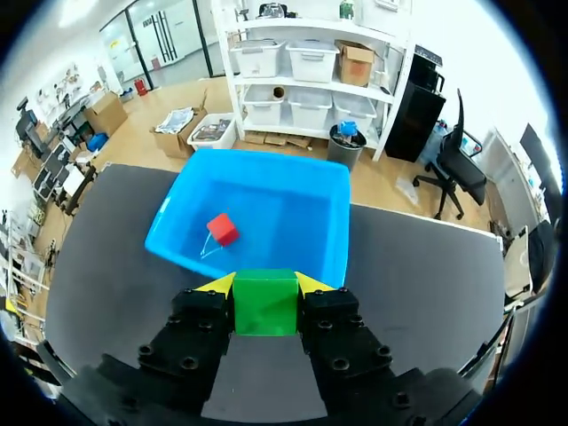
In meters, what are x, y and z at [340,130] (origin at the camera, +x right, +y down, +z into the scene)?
(0.434, -0.507, 1.099)

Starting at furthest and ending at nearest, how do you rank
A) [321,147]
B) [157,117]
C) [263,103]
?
[157,117], [321,147], [263,103]

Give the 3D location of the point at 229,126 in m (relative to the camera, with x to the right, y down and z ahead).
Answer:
(-0.336, -0.616, 1.305)

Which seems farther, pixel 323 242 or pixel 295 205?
pixel 295 205

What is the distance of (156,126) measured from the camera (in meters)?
1.282

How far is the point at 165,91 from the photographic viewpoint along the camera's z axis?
7.908 ft

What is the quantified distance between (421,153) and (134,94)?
4.790 m

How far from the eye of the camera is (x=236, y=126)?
140.8 centimetres

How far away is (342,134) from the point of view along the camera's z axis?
109.7 cm

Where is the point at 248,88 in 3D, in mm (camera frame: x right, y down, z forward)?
(-198, -952, 1272)

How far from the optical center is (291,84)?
962 millimetres

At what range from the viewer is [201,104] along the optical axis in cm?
138.7

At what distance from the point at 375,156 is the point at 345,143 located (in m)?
0.361

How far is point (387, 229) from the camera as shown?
249 mm

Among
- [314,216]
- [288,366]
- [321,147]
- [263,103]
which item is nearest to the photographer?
[288,366]

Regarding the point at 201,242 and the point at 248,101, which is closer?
the point at 201,242

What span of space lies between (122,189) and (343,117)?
125.5 cm

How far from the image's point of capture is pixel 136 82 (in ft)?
7.472

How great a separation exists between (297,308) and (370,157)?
1.498 meters

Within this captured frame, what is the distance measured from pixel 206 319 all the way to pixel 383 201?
1282 millimetres

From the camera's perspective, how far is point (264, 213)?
0.897ft

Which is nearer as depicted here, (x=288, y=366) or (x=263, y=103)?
(x=288, y=366)

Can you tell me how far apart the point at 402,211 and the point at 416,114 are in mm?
737
